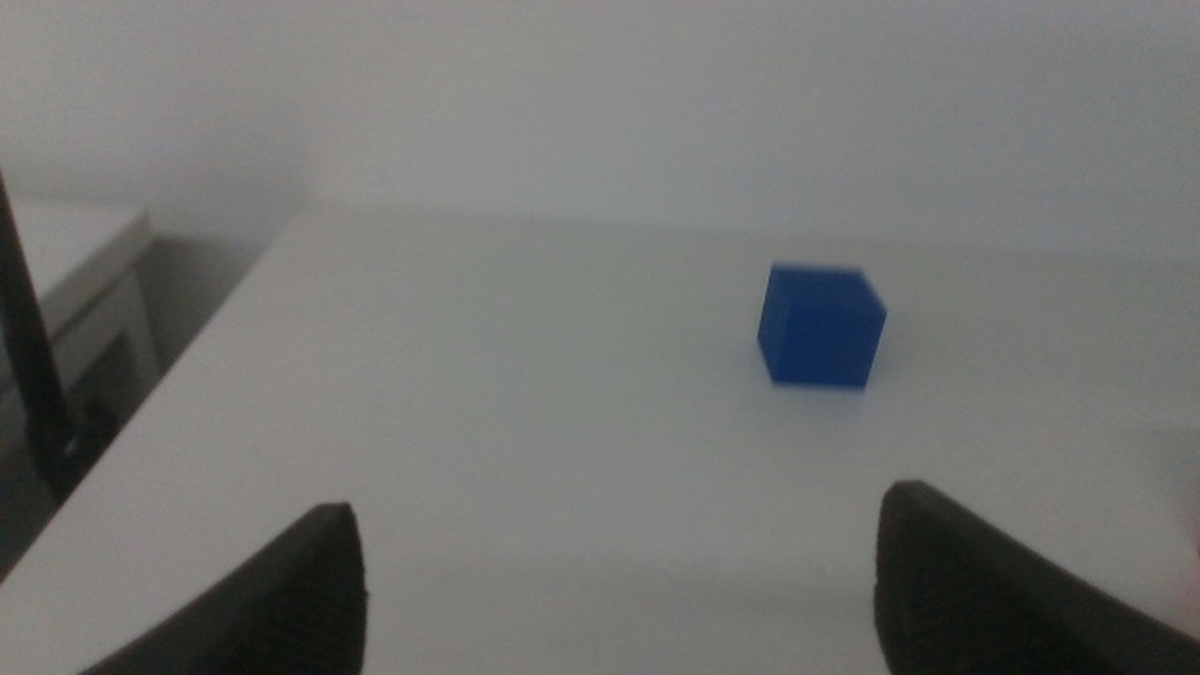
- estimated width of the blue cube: 7 centimetres
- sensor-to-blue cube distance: 43 centimetres
